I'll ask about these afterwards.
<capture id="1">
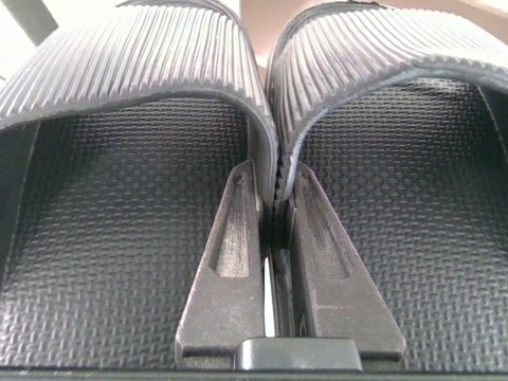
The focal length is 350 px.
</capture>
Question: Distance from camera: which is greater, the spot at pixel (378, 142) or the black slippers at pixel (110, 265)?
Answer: The spot at pixel (378, 142).

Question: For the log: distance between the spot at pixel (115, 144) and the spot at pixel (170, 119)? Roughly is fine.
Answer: 29 millimetres.

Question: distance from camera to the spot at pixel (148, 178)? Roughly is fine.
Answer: 160 millimetres.

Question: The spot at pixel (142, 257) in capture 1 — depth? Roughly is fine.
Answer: 145 millimetres.

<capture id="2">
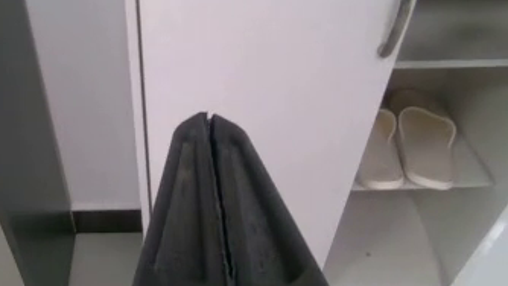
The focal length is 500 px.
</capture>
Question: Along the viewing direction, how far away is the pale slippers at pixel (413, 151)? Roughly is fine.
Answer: 870 millimetres.

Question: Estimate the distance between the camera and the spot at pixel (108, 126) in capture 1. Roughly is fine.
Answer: 165 millimetres.

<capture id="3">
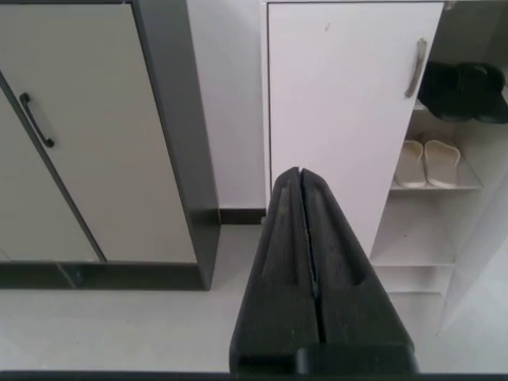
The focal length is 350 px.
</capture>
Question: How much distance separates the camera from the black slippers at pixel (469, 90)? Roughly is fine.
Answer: 717 millimetres.

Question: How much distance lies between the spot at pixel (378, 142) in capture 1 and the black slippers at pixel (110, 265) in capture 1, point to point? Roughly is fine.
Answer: 134 millimetres.

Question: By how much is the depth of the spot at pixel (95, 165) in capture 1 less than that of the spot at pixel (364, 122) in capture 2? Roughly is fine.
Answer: 456 millimetres.

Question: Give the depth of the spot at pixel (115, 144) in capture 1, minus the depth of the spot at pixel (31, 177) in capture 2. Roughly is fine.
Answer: -605 millimetres.

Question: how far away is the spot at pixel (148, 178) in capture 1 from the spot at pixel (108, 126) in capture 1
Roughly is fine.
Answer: 34 millimetres.

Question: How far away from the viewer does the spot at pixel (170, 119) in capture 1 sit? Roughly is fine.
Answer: 164 millimetres.

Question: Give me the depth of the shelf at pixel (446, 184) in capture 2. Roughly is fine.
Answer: 831 millimetres.

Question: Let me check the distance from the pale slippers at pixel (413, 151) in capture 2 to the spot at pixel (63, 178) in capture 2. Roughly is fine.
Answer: 665 millimetres.

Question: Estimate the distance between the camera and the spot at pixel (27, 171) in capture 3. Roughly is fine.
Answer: 801 millimetres.

